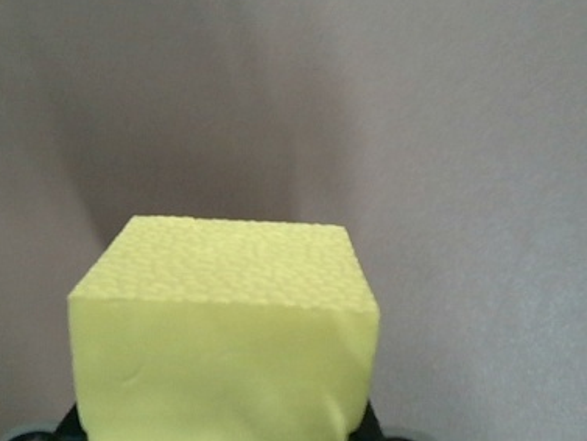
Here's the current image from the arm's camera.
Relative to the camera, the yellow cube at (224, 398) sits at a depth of 5 inches.
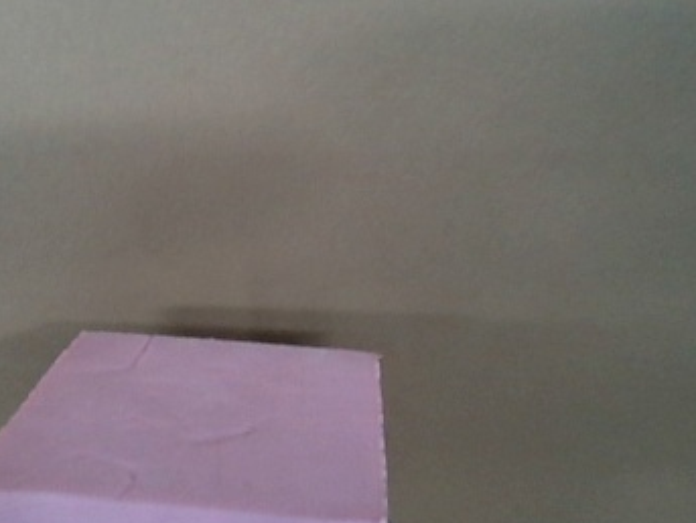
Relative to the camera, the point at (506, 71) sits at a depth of 7 inches.
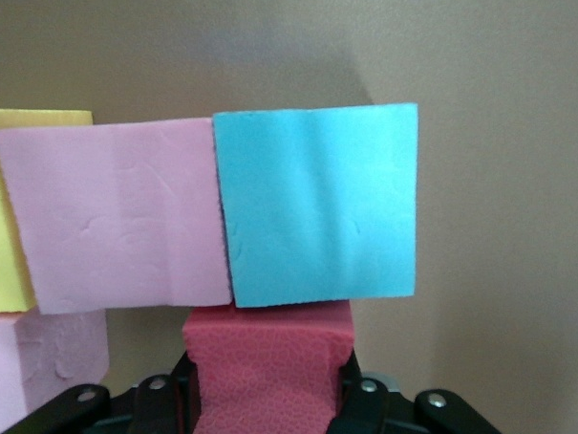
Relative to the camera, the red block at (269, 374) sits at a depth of 5 inches.
